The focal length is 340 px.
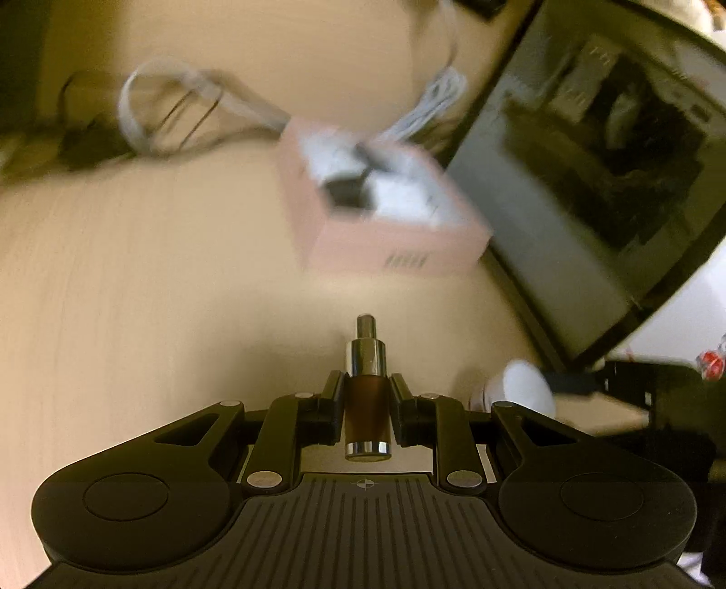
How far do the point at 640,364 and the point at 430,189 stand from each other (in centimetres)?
33.6

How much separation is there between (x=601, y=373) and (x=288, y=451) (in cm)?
25.0

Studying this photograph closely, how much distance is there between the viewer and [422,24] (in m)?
0.349

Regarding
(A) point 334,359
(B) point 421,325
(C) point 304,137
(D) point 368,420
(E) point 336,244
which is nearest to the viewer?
(D) point 368,420

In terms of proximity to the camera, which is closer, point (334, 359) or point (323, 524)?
point (323, 524)

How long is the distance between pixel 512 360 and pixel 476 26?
0.477 meters

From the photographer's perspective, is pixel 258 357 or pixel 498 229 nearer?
pixel 258 357

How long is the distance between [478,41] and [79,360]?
24.06 inches

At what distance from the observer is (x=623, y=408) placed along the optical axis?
365 millimetres

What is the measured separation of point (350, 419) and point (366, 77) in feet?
1.470

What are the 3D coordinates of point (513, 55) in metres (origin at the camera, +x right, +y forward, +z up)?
(0.201, 0.331, 0.330)

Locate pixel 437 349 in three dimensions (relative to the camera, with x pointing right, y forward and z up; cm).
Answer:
(6.7, 30.2, -4.4)

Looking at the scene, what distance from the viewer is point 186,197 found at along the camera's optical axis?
0.301 m

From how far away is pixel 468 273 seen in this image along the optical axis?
405mm

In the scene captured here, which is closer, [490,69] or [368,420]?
[368,420]

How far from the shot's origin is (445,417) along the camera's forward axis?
3.38 inches

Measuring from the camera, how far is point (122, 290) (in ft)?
0.694

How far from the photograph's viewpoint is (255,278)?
0.272 meters

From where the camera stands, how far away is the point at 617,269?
26.7 cm

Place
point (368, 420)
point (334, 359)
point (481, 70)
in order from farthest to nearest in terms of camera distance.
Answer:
point (481, 70) → point (334, 359) → point (368, 420)

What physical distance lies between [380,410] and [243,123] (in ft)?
1.385

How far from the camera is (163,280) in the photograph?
0.233 metres

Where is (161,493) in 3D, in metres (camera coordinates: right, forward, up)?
(-0.040, 0.050, -0.038)
